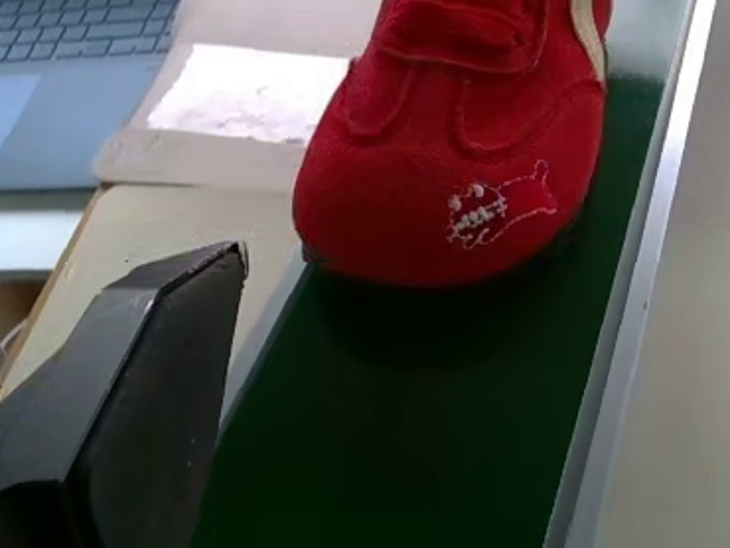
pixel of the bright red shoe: [476, 54]
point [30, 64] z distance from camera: 19.1 inches
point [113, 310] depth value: 3.1 inches
